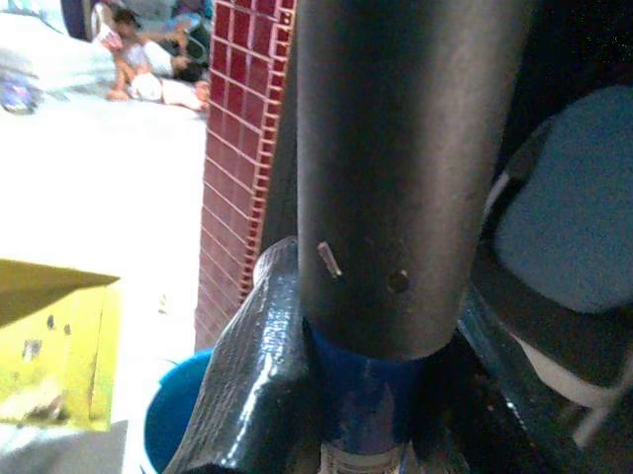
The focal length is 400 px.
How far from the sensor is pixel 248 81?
591mm

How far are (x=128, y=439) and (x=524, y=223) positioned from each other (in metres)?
0.974

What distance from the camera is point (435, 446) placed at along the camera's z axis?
62mm

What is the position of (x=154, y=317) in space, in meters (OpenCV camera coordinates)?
(-0.438, 0.231, 1.092)

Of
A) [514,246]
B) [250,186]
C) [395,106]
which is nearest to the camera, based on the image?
[395,106]

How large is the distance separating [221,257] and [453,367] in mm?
771

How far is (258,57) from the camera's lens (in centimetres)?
56.3

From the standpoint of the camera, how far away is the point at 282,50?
536mm

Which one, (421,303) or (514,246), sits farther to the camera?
(514,246)

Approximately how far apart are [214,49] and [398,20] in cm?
66.7

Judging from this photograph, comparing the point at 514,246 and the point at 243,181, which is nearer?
the point at 243,181

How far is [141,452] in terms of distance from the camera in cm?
60.6

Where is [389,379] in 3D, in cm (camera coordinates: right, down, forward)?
(1.1, 2.2, 6.0)

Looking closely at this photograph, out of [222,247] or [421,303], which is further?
[222,247]

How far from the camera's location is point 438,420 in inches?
2.41

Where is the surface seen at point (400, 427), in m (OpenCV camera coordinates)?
(0.014, 0.033, 0.068)

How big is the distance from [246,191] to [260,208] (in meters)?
0.038

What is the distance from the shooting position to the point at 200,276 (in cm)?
89.5

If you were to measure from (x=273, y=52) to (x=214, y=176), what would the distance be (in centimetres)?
27.5

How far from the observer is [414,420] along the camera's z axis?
0.069 metres

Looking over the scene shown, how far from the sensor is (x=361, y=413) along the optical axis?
64 mm

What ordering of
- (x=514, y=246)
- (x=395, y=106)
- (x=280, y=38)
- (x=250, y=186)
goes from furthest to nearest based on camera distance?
(x=514, y=246) → (x=250, y=186) → (x=280, y=38) → (x=395, y=106)

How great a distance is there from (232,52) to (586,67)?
76.2 cm
